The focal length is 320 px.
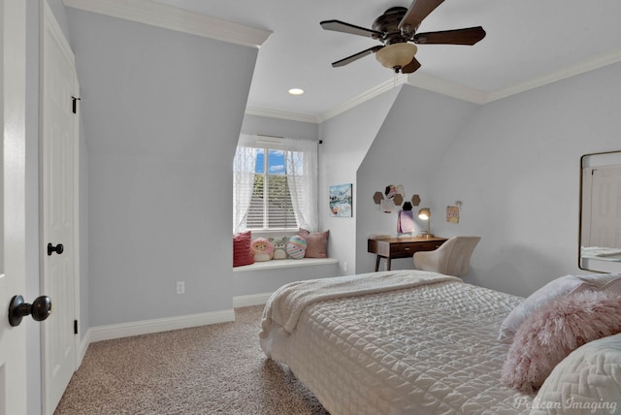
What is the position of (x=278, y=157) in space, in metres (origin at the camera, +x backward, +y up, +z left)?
(-4.54, 0.70, 0.44)

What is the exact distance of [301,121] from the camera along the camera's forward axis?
4641 mm

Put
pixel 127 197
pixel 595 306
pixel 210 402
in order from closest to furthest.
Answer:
pixel 595 306 → pixel 210 402 → pixel 127 197

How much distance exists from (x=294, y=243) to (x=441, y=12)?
307 cm

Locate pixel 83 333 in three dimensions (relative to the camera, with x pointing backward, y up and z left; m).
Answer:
(-2.56, -1.00, 1.80)

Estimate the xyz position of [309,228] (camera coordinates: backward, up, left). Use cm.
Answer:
(-467, -30, 2)

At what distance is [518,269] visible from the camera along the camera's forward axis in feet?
11.9

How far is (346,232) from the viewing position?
4270 millimetres

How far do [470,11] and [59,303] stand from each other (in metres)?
3.21

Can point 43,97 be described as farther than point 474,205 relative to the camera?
No

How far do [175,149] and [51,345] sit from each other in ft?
5.93

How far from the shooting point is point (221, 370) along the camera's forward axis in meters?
2.28

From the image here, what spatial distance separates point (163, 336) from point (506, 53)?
155 inches

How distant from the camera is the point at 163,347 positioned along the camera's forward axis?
2.65 meters

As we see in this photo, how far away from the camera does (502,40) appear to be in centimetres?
258

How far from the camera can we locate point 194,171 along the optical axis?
3.15m

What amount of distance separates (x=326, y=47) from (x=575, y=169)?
2676 mm

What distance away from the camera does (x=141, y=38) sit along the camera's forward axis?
7.54ft

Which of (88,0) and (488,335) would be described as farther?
(88,0)

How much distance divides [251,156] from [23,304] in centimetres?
369

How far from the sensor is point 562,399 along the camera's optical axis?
0.84 metres

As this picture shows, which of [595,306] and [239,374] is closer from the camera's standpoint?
[595,306]

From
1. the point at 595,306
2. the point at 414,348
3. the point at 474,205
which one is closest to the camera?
the point at 595,306
